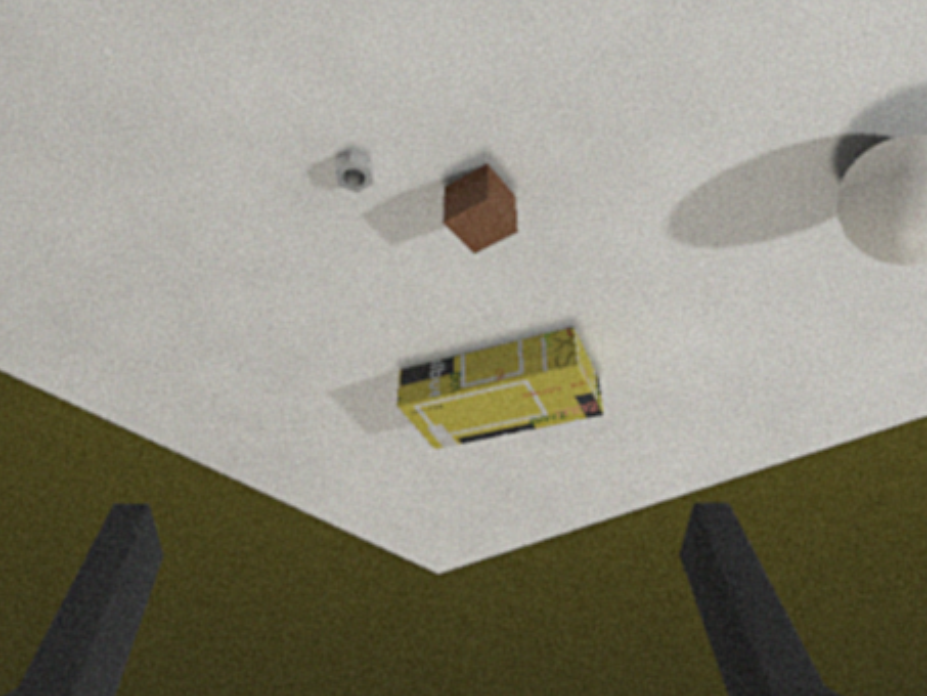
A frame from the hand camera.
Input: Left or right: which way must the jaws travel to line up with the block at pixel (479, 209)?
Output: right
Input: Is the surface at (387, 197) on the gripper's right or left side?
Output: left
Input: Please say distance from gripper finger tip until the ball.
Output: 7.7 inches
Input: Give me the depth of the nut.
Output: 10.7 inches
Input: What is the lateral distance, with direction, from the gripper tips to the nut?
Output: 0.9 inches left
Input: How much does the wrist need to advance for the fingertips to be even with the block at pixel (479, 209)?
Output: 6.0 inches
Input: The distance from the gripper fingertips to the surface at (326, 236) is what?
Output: 7.5 inches
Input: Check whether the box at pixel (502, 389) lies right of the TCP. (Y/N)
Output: Y
